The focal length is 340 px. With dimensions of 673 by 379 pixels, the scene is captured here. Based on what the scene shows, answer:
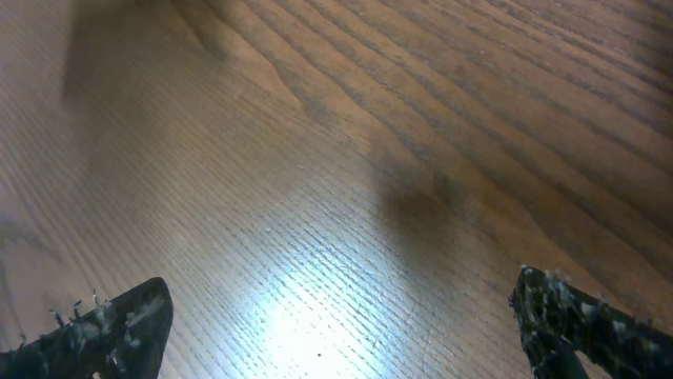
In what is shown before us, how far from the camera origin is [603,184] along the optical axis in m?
0.138

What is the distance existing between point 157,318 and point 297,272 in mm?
96

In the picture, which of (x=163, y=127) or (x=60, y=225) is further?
(x=60, y=225)

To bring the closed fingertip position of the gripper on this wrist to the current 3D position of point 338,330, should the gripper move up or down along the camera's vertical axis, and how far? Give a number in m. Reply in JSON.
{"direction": "down", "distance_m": 0.036}

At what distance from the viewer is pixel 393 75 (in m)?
0.171

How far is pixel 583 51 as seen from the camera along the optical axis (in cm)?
14.4

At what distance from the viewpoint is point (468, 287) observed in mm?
152

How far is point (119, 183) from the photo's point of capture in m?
0.229

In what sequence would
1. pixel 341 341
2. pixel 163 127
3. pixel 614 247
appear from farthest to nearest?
pixel 163 127
pixel 341 341
pixel 614 247

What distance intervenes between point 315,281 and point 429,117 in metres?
0.100

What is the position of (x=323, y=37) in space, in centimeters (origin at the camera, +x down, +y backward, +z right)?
(-8.2, -18.6, -0.5)

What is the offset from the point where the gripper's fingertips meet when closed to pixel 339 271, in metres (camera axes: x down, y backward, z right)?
(0.007, -0.078, 0.003)

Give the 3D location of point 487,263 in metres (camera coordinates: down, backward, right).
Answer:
(0.034, -0.150, 0.068)

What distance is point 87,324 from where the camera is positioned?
70 mm

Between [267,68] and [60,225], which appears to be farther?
[60,225]

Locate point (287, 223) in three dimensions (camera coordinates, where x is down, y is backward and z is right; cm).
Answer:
(1.9, -18.5, -2.5)

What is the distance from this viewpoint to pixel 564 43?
147mm

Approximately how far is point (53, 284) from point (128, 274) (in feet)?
0.245

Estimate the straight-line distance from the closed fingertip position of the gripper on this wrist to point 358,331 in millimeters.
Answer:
82

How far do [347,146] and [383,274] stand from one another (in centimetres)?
6.6

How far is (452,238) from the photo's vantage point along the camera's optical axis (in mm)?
156

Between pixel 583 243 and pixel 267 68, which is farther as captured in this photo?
pixel 267 68

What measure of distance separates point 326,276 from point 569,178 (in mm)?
118

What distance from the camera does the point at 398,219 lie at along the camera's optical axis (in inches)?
6.49

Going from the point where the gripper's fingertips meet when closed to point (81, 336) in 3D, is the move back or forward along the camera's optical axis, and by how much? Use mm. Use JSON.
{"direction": "back", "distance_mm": 28}

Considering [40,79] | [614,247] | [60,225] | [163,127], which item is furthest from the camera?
[40,79]

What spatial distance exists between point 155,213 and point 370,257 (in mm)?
142
